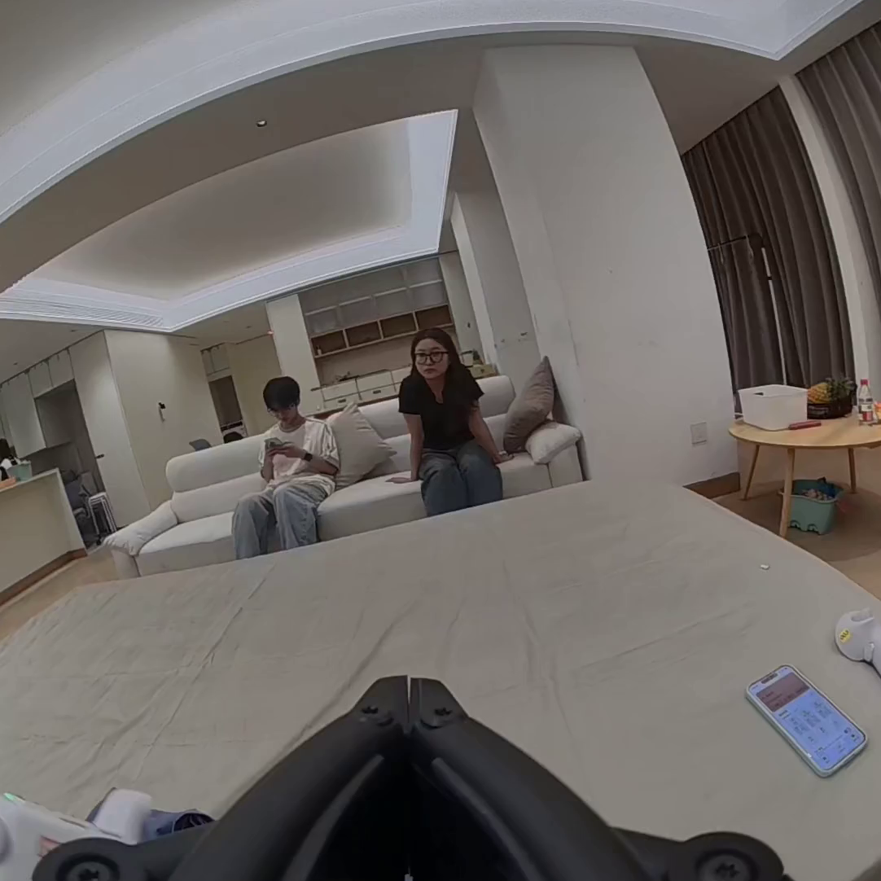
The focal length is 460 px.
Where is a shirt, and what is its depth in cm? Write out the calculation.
Pixel: (444, 421)
Edge pixels: (399, 409), (469, 415)
Size in pixels = sqrt((469 - 399)^2 + (415 - 409)^2) = 70 px
Physical size: about 33.9 cm
Distance from the camera = focal length * physical size / size in pixels = 460 * 33.9 / 70 = 222.8 cm
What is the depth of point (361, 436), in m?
2.594
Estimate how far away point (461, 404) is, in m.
2.156
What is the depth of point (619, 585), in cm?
69.0
